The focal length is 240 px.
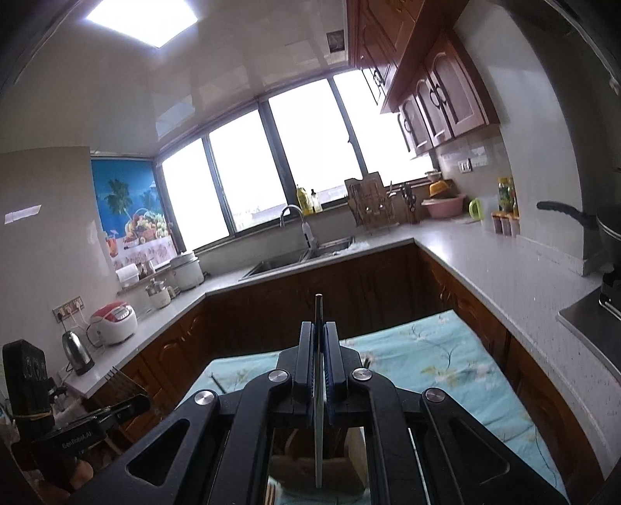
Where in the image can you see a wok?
[582, 222]

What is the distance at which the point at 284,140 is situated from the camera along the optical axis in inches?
77.32

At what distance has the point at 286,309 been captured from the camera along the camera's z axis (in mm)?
1540

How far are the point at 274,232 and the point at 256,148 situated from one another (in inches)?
32.63

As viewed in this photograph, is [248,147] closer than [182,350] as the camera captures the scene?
No

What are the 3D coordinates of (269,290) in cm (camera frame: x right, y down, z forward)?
(-30.0, 16.0, 151.2)

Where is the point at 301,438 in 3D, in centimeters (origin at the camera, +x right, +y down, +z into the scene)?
(-1.8, 21.8, 24.5)

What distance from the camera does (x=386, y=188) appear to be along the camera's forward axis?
1.73 m

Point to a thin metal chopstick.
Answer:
(318,310)

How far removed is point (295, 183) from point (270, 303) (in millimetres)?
1125

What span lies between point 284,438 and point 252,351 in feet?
4.96

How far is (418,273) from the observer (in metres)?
1.38

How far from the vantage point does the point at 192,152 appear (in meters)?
2.03

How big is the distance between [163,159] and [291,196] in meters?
1.53

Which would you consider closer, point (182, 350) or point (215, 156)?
point (182, 350)

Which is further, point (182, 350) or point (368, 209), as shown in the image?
point (368, 209)

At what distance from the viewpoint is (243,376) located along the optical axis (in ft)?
1.98

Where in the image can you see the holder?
(310, 472)

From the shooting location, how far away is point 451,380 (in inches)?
14.68

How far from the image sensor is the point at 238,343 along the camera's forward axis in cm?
166.0
